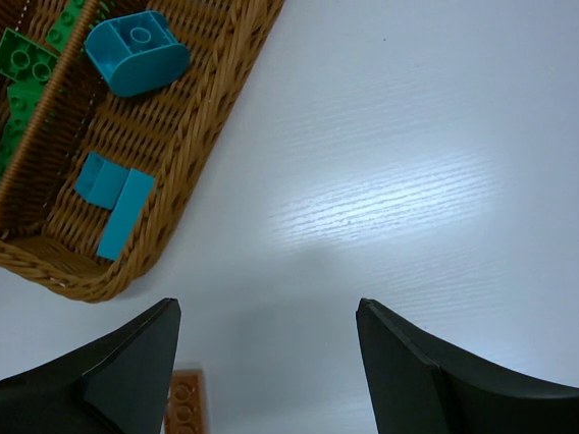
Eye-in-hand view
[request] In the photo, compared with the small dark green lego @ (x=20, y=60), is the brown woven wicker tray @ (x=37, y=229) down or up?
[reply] Down.
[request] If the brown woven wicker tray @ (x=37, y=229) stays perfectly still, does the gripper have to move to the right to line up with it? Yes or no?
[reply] No.
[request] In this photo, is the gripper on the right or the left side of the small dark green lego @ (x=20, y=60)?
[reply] Right.
